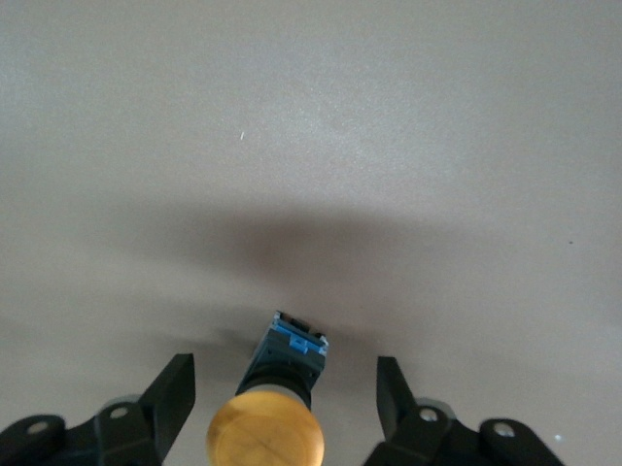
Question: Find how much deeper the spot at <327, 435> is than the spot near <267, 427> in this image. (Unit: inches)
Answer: 3.5 in

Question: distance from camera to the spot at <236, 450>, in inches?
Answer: 4.5 in

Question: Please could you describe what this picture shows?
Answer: A plain, light grey surface with a soft shadow is seen from above, with two black gripper fingers at the bottom and, between them, an object with a round yellow-orange top and a dark body with blue parts.

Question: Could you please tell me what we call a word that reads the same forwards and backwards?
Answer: A palindrome.

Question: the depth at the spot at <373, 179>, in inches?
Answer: 7.3 in

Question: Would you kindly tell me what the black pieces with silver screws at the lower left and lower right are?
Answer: They appear to be the fingers of the gripper that the camera is mounted on.

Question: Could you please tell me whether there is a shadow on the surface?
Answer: Yes, there is a soft, dark shadow on the surface.

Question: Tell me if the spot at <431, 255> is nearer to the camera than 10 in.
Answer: yes

